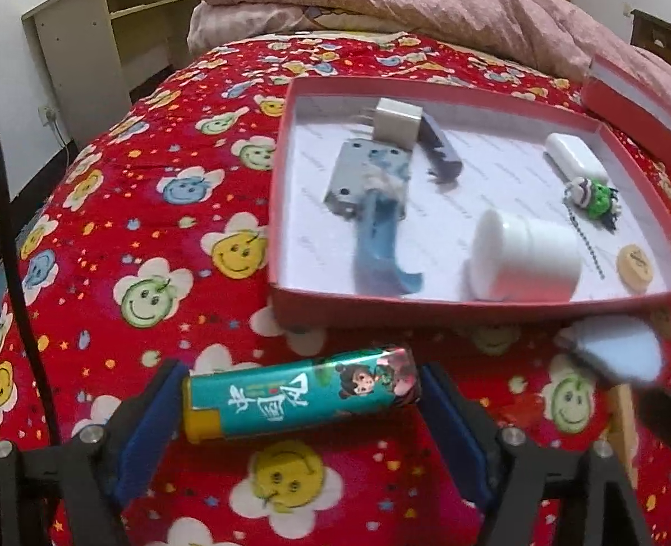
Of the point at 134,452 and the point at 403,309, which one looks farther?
the point at 403,309

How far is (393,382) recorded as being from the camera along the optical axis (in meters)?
0.111

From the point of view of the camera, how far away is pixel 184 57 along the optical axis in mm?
1649

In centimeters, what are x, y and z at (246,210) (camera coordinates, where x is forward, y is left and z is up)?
(17.7, 4.7, 3.3)

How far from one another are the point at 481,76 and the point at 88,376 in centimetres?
50.4

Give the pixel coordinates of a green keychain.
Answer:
(595,200)

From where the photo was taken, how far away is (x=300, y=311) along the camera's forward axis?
12.5 cm

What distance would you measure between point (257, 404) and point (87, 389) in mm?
83

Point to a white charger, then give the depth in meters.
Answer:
[396, 122], 0.197 meters

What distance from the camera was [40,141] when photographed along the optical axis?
89.0cm

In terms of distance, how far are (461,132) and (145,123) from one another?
0.255 m

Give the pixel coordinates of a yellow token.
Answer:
(635,268)

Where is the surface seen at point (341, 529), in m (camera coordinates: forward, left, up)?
(0.100, -0.005, -0.093)

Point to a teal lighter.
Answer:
(303,394)

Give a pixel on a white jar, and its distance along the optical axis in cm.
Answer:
(522, 254), 12.3 cm

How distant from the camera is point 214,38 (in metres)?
0.598

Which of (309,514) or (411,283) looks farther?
(411,283)

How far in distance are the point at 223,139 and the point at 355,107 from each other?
9.6cm

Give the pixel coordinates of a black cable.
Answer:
(0, 203)

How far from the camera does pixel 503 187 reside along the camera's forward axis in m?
0.199

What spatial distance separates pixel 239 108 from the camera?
238 mm

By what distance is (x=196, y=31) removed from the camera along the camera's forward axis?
23.50 inches

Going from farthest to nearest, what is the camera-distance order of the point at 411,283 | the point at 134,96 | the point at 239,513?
the point at 134,96 > the point at 411,283 > the point at 239,513
